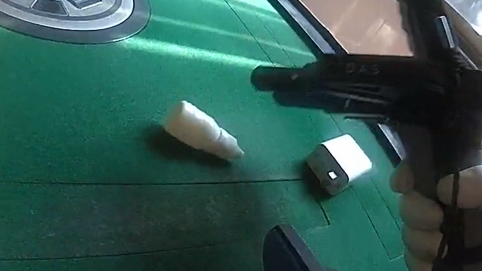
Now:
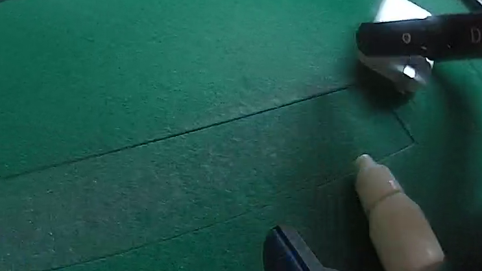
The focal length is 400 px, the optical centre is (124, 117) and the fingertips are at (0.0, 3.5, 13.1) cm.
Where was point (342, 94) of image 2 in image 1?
[290, 183]
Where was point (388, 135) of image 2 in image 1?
[314, 215]
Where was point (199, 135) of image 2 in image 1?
[201, 187]
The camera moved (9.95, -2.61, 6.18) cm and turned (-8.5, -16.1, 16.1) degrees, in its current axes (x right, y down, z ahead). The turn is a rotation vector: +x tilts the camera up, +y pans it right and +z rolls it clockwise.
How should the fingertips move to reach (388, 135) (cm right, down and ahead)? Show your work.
Match in image 1: (314, 215)
Lens distortion: large, but it mostly cancels out here
With the camera's turn undone = (314, 215) rotated by (8.5, 16.1, -16.1) degrees = (488, 84)
Disparity in x = 488 - 388 = 100 px
Pixels from centre = 488 - 124 = 364 px
Depth = (focal length * move right - pixels from centre * move ahead) / disparity = (400 * 9.95 - 364 * 6.18) / 100 = (3980 - 2249.52) / 100 = 1730.48 / 100 = 17.3 cm
Right of the camera ~ 13.6 cm
Down from the camera ~ 0.9 cm
Offset = (right, down, depth) - fingertips = (13.6, 0.9, 17.3) - (0.0, 3.5, 13.1) = (13.6, -2.6, 4.2) cm
Between the fingers? no
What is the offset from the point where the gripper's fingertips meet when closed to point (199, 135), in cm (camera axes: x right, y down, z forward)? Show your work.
Match in image 1: (201, 187)
Lens distortion: small
With the camera's turn undone = (201, 187) rotated by (8.5, 16.1, -16.1) degrees = (335, 88)
Disparity in x = 335 - 199 = 136 px
Pixels from centre = 335 - 124 = 211 px
Depth = (focal length * move right - pixels from centre * move ahead) / disparity = (400 * 9.95 - 211 * 6.18) / 136 = (3980 - 1303.98) / 136 = 2676.02 / 136 = 19.7 cm
Right of the camera = (x - centre x) * depth / focal length = (199 - 124) * 19.7 / 400 = 3.7 cm
Down from the camera = (y - centre y) * depth / focal length = (135 - 117) * 19.7 / 400 = 0.9 cm
Offset = (right, down, depth) - fingertips = (3.7, 0.9, 19.7) - (0.0, 3.5, 13.1) = (3.7, -2.6, 6.6) cm
Between the fingers? no
